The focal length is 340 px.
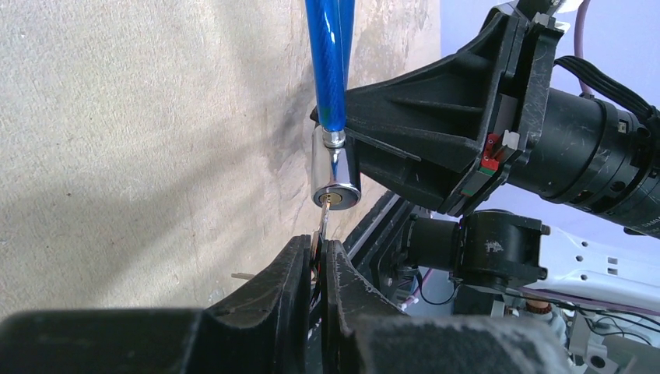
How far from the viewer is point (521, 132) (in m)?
0.148

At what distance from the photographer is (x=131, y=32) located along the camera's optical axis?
0.132 meters

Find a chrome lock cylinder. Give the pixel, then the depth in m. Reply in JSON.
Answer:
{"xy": [333, 167], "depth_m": 0.157}

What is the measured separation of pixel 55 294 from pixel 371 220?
0.276 metres

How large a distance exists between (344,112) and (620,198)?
14.8 cm

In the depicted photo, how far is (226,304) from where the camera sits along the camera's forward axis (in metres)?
0.076

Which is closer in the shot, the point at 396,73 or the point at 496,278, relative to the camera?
the point at 496,278

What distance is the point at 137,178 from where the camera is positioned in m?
0.140

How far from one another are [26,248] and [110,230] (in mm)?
26

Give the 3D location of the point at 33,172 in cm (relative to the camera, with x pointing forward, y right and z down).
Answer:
(11.0, -10.0, -0.6)

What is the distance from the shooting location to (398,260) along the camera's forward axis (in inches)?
16.14

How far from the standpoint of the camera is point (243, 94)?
186 mm

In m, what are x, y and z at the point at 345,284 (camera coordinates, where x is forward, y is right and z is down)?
(0.089, 0.003, 0.025)

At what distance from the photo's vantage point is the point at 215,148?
17.3 centimetres

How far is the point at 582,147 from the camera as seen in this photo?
164mm

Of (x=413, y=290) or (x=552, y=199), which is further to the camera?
(x=413, y=290)

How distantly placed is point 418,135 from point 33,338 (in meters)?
0.144

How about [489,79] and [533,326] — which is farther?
[489,79]

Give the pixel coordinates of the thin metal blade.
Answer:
[324,226]
